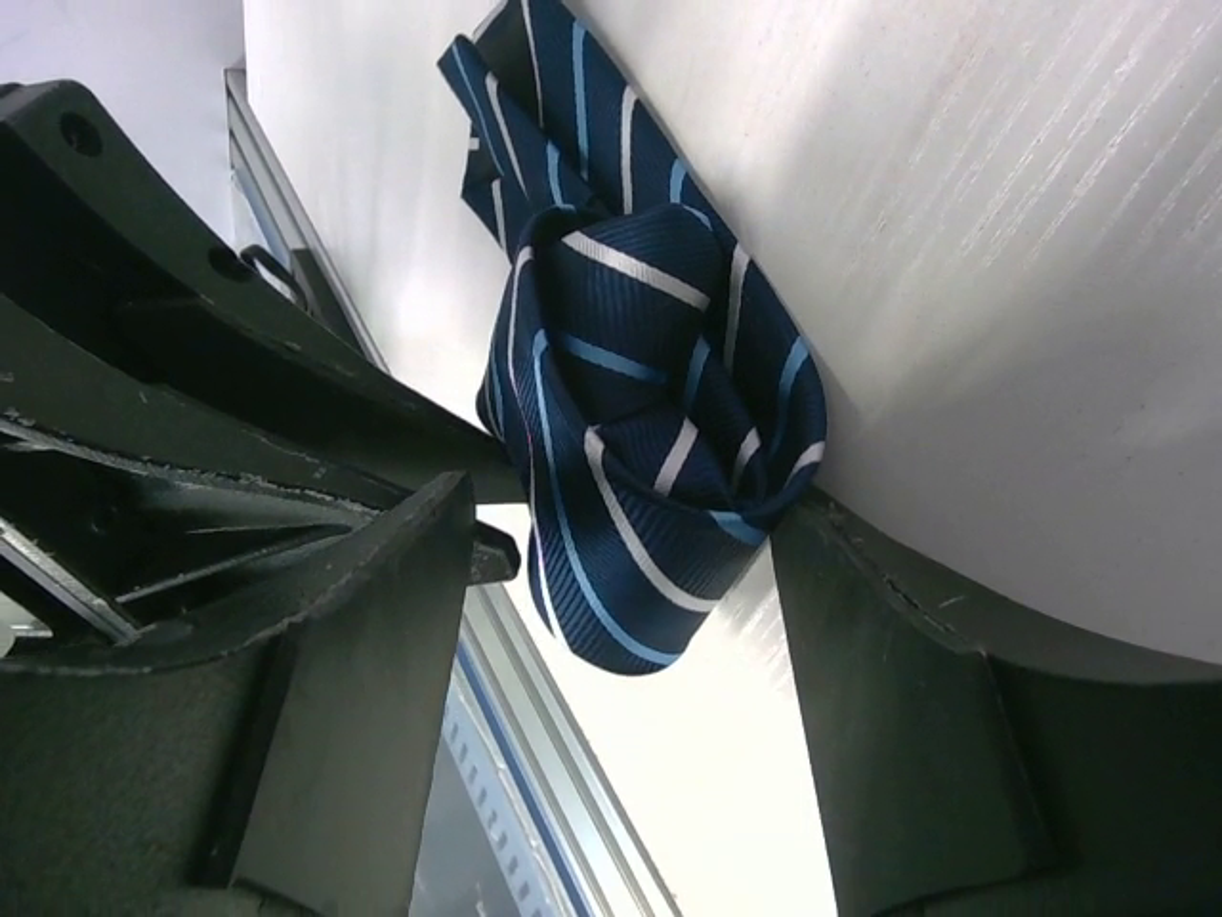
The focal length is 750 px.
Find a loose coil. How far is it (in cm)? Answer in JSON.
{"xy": [650, 423], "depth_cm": 14.7}
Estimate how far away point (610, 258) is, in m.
0.145
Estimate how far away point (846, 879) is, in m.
0.106
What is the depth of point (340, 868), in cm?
9.0
